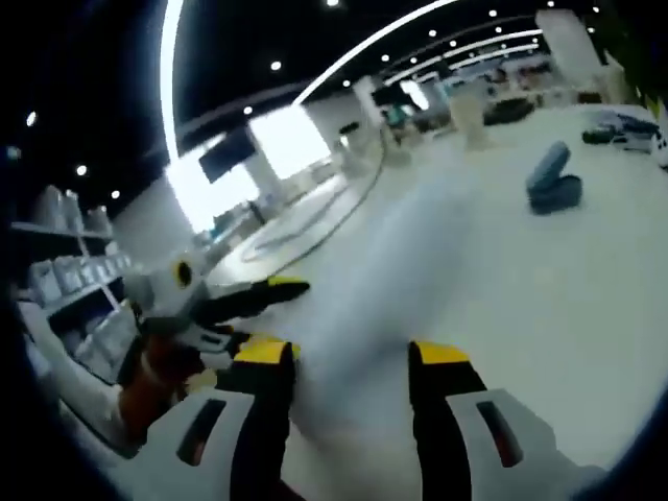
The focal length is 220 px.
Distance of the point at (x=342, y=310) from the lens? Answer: I'd estimate 20.4 cm.
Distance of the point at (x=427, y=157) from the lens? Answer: I'd estimate 57.0 cm.
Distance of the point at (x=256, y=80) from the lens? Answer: I'd estimate 307.0 cm.
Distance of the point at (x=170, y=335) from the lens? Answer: I'd estimate 15.5 cm.
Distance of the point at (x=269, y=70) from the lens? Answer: I'd estimate 298.7 cm.
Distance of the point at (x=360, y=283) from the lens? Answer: I'd estimate 22.7 cm.
